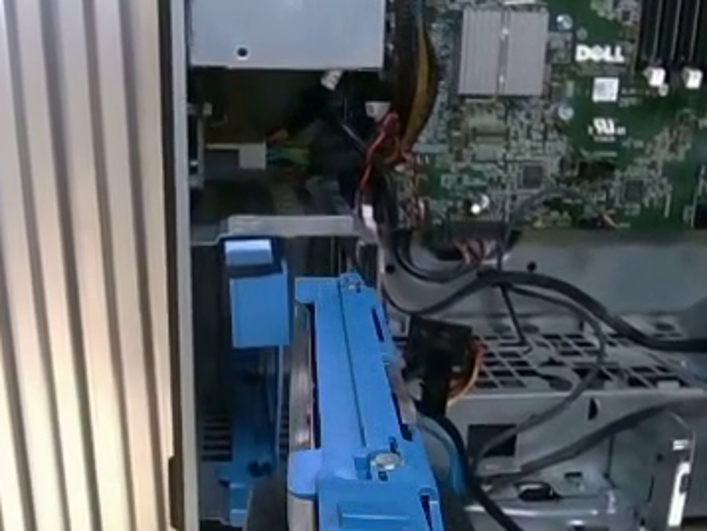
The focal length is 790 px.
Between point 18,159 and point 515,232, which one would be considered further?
point 515,232

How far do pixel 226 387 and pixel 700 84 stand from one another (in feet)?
0.939

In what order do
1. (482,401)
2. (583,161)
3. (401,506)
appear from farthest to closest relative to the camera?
(583,161) → (482,401) → (401,506)

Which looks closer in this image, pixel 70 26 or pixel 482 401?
pixel 482 401

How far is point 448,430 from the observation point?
1.119 ft

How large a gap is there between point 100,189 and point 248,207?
16.5 centimetres

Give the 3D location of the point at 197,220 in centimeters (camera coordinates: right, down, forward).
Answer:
(-5.6, -1.6, 27.9)

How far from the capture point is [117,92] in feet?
1.344

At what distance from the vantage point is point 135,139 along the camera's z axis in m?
0.417

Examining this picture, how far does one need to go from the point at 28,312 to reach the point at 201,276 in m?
0.192

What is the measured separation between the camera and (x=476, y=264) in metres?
0.429

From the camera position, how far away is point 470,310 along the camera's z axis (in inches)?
18.06

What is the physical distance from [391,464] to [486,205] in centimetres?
30.3

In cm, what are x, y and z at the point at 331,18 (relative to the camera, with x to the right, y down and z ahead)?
(-0.7, -7.9, 25.2)

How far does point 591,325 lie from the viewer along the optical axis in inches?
18.49

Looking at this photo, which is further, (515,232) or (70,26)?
(515,232)

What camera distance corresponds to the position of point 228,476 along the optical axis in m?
0.322

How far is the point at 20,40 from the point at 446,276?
25.6 cm

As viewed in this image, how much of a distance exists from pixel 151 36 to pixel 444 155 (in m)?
0.166

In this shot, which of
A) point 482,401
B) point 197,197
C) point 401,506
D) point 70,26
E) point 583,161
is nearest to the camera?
point 401,506

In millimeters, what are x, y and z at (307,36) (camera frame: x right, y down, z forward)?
(-15, -73, 252)

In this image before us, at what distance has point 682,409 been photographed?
0.382m

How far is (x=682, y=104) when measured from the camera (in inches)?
17.02
